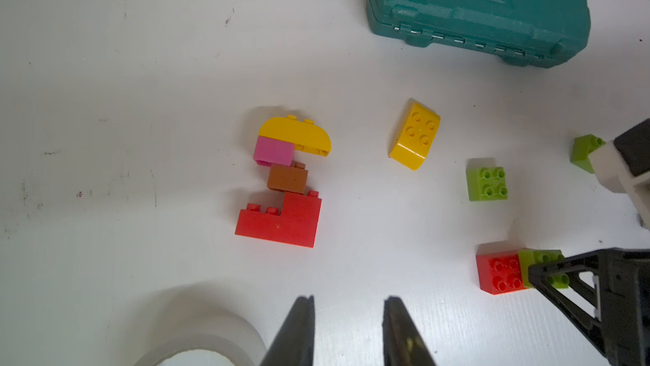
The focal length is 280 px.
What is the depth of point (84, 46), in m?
0.26
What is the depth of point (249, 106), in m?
0.27
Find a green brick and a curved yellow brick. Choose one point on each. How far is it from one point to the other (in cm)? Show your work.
Green brick: pixel (484, 179), depth ≈ 28.3 cm
Curved yellow brick: pixel (309, 138), depth ≈ 24.8 cm
Offset across the image ≈ 17.4 cm
Depth offset = 28.3 − 24.8 = 3.5 cm
Straight-line distance = √(offset across the image² + depth offset²) = √(17.4² + 3.5²) = 17.7 cm
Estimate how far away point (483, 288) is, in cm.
27.9
